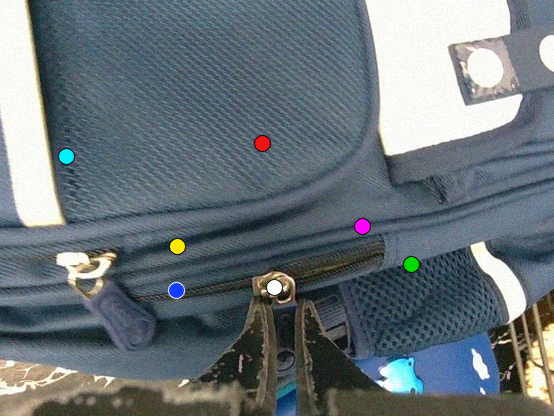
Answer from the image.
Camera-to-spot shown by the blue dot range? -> 5.2 inches
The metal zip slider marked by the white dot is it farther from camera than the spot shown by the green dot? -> No
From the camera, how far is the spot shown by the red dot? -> 4.9 inches
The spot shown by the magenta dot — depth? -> 5.5 inches
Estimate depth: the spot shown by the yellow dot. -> 4.8 inches
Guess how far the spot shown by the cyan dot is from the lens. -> 4.5 inches
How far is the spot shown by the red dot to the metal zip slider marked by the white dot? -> 1.7 inches
